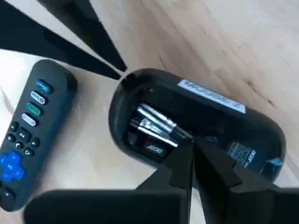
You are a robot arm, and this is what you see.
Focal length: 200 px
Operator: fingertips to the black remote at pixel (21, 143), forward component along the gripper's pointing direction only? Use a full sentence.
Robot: In the gripper's forward direction, the gap from the tips to the black remote at pixel (21, 143) measures 5 cm.
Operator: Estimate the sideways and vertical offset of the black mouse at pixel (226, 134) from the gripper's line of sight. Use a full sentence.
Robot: In the plane normal to the approach direction, the tool must move to align with the black mouse at pixel (226, 134) by 2 cm to the right and 1 cm up.
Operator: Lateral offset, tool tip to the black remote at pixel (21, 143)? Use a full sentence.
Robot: Lining my fingers up with the black remote at pixel (21, 143) takes a sideways move of 14 cm to the left.
